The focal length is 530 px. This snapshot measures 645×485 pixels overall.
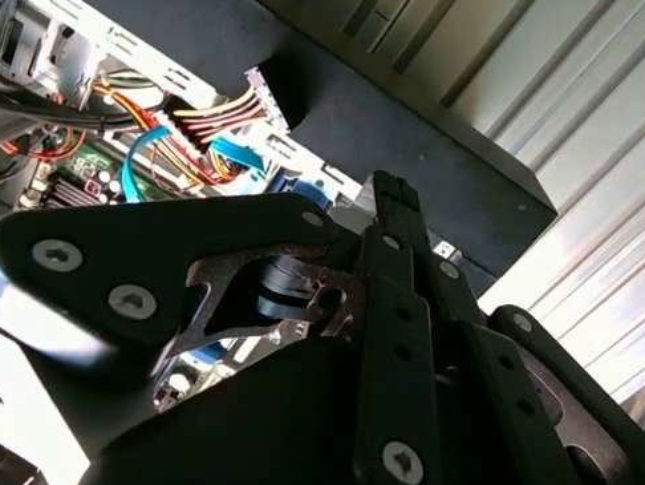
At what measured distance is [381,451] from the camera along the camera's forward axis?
63mm

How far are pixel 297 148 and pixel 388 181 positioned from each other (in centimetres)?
5.8

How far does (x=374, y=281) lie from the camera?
0.097 meters

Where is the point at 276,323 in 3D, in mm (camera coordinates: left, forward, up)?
(10, 116, -18)

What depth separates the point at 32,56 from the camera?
366 mm

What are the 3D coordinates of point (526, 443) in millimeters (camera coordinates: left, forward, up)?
(-29, 73, -29)

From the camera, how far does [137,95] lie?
1.199 ft

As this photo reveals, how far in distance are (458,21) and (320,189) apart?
18.3 centimetres

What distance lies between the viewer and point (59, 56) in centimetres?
32.2

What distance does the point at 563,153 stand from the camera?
36.2 cm

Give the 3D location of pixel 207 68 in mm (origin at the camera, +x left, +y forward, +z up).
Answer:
(41, 191, 62)

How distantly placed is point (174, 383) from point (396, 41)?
34.7 cm

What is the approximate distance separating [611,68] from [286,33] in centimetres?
25.5

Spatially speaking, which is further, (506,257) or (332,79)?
(506,257)

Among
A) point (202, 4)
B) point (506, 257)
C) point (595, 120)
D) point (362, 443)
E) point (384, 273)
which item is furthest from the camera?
point (595, 120)

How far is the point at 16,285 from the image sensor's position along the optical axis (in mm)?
70

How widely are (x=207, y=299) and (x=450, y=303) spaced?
50 millimetres

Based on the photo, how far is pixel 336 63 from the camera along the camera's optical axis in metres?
0.183

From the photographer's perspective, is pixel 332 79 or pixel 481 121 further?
pixel 481 121

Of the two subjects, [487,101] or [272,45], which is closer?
[272,45]

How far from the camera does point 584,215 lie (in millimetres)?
381

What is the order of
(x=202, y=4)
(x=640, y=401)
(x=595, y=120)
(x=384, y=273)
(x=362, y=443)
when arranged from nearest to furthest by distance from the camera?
(x=362, y=443)
(x=384, y=273)
(x=202, y=4)
(x=595, y=120)
(x=640, y=401)

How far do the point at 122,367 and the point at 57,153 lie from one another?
1.148 feet
